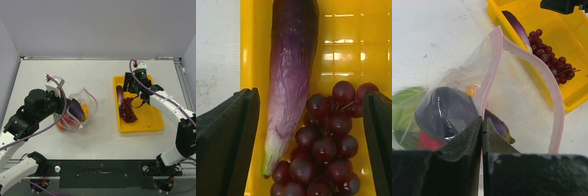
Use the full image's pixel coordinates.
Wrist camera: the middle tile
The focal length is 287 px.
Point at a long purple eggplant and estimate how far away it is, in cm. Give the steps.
Position in the image: (292, 54)
Endpoints: (269, 79), (309, 81)
Apparent size = sqrt((309 - 269)^2 + (81 - 79)^2) = 40 px
Real size ≈ 3.3 cm
Distance = focal length * real size / apparent size = 287 * 3.3 / 40 = 23.7 cm
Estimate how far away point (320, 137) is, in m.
0.242
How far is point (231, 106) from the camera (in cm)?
11.2
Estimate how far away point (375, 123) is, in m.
0.121
